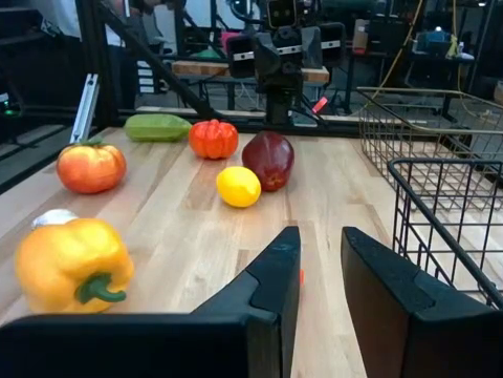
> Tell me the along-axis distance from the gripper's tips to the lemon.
30.5 cm
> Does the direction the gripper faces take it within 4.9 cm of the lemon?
No
